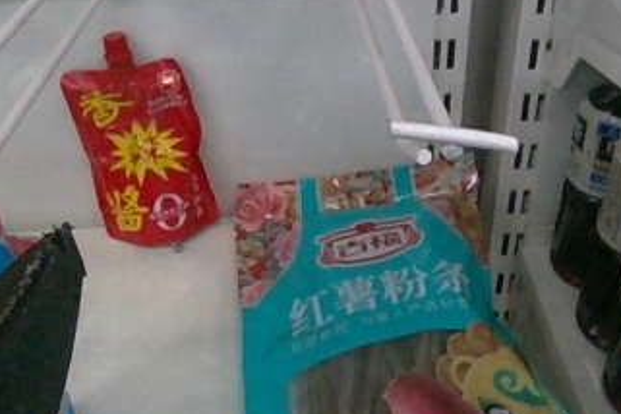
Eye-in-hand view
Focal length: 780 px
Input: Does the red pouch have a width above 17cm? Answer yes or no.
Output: No
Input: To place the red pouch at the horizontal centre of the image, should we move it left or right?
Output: Right
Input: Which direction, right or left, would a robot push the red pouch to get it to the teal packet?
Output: Right
